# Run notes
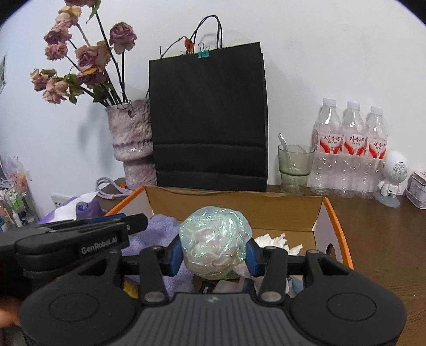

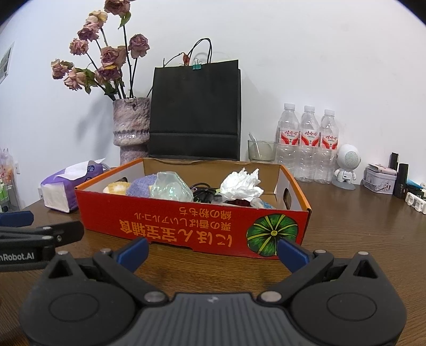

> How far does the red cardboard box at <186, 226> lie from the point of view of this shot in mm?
231
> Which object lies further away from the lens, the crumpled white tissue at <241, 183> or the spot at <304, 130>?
spot at <304, 130>
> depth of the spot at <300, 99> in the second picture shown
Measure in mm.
522
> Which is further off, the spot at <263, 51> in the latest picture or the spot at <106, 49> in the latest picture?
spot at <263, 51> in the latest picture
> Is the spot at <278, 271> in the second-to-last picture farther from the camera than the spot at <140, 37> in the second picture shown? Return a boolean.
False
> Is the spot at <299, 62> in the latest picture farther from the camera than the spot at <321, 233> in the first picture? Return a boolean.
True
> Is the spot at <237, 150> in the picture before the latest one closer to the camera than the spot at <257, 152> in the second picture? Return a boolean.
True
